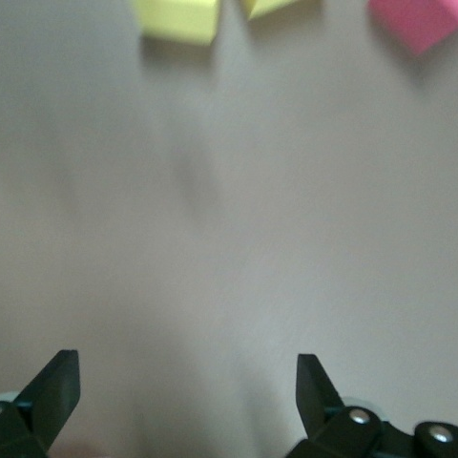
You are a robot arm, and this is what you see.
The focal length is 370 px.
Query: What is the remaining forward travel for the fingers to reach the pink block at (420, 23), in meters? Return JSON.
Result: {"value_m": 0.125}
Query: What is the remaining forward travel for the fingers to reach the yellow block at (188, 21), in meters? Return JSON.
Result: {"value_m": 0.119}
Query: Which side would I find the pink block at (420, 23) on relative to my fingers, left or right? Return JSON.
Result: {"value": "right"}
